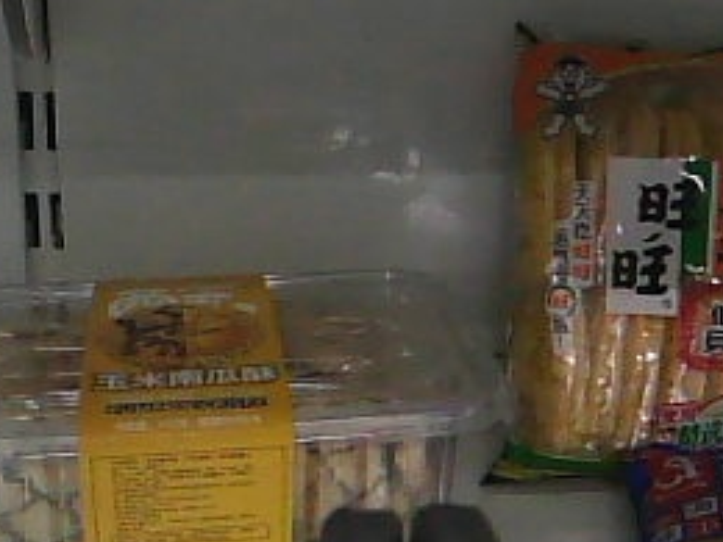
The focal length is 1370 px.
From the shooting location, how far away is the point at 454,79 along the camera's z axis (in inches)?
25.84

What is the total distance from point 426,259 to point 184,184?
125mm

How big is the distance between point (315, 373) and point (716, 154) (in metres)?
0.223

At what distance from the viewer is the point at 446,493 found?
53.2 centimetres

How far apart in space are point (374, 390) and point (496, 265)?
0.621 ft

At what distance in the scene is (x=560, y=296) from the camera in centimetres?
61.6

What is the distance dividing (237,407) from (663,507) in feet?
0.607

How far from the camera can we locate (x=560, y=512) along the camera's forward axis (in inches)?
23.84

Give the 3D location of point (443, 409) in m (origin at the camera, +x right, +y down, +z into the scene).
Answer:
(0.030, 0.051, 0.500)

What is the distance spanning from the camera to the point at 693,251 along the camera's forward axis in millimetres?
616

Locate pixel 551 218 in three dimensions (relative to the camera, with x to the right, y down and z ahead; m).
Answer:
(0.086, -0.024, 0.618)

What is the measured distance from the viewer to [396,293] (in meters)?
0.614

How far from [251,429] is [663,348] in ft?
0.736

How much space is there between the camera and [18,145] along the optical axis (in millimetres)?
658

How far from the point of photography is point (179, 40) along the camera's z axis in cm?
64.3

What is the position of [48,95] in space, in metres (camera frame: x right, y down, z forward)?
(-0.146, -0.082, 0.650)

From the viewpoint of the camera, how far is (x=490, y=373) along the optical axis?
532 millimetres
